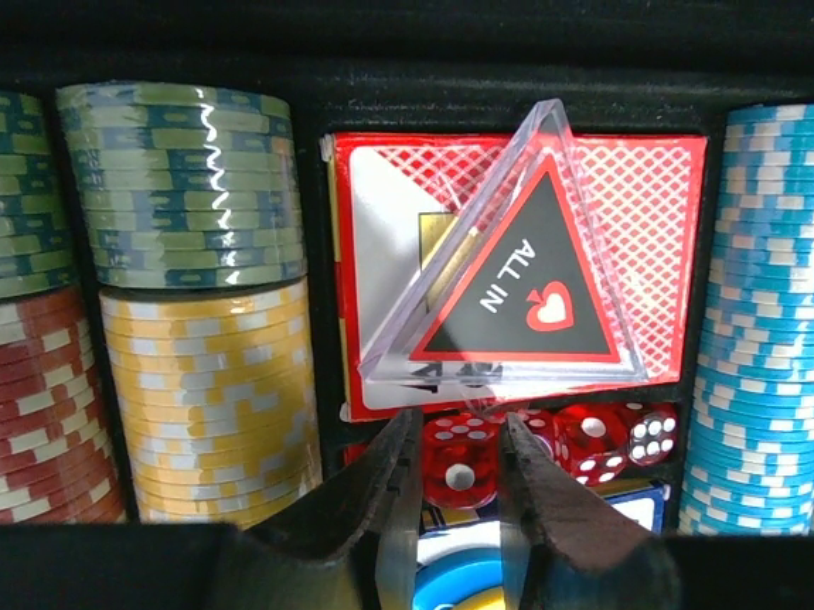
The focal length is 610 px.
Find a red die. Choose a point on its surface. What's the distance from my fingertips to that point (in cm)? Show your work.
Where the fingertips would meet: pixel (458, 423), depth: about 14.9 cm
Red die: pixel (457, 435), depth: about 15.5 cm
Ahead = object depth - fingertip depth = 15.5 - 14.9 = 0.6 cm
Right of the fingertips: about 0.0 cm
Down from the fingertips: about 0.4 cm
Distance = sqrt(ahead^2 + right^2 + down^2) = sqrt(0.6^2 + 0.0^2 + 0.4^2) = 0.7 cm
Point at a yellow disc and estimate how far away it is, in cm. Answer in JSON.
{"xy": [128, 305], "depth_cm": 10.9}
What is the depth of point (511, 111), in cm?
12.9
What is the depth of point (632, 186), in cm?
14.6
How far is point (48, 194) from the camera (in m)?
0.11
